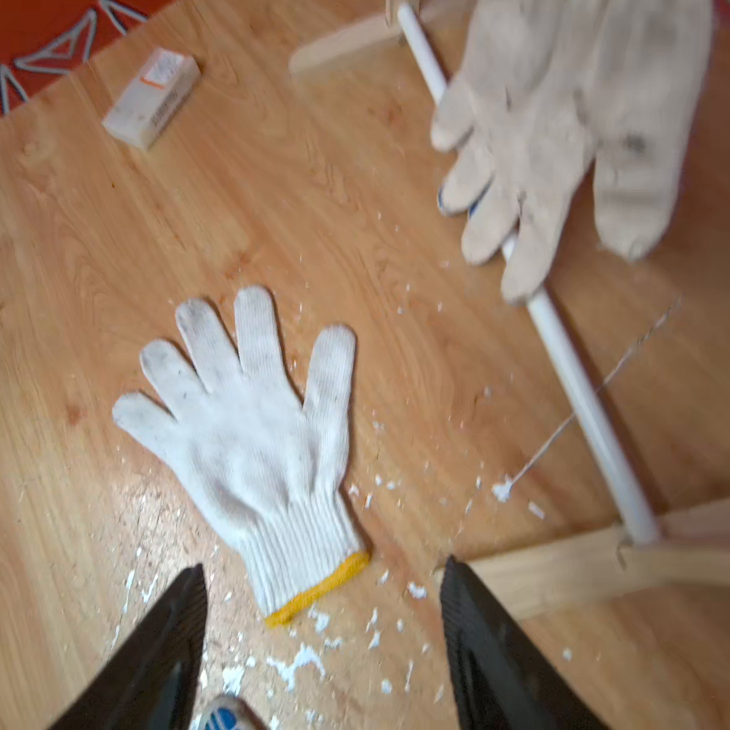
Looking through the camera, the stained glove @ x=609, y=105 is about 165 millimeters away.
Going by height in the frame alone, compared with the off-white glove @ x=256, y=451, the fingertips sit lower.
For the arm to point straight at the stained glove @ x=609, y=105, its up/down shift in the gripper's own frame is 96 millimeters up.
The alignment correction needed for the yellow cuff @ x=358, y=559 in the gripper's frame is 19 millimeters right and 123 millimeters down.
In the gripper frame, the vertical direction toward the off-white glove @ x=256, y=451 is down.
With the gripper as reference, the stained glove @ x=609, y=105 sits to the right.
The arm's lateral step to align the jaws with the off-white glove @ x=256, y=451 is 48 millimeters left.
